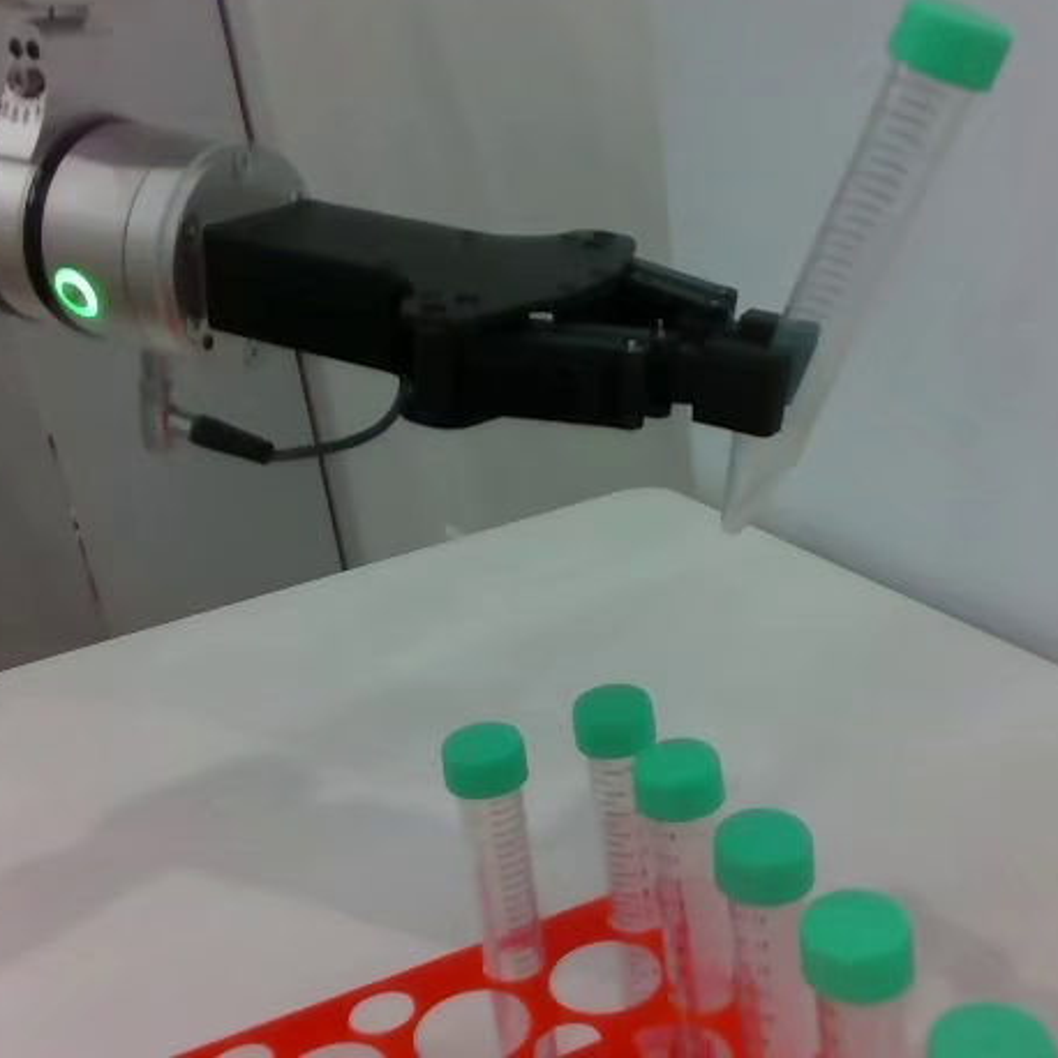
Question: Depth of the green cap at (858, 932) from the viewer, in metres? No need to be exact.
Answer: ~0.27 metres

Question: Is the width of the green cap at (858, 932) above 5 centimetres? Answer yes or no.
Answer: no

